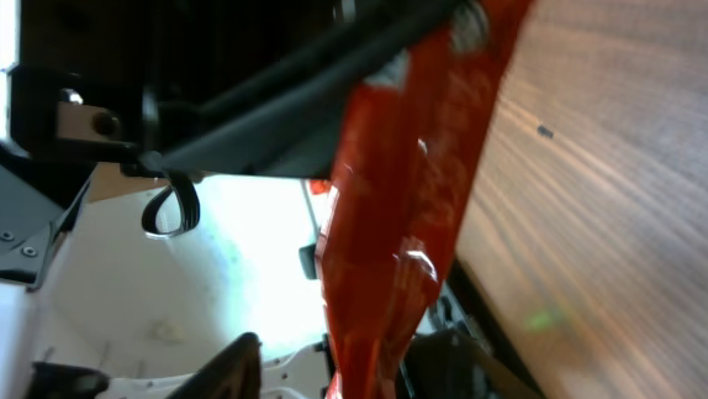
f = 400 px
- the point at (667,180) distance from lens: 15.1 centimetres
- depth of the point at (173,293): 246.1 centimetres
- which nearer the point at (669,129) or the point at (348,300): the point at (348,300)
- est. distance the point at (173,293) to the point at (669,129): 269.2 centimetres
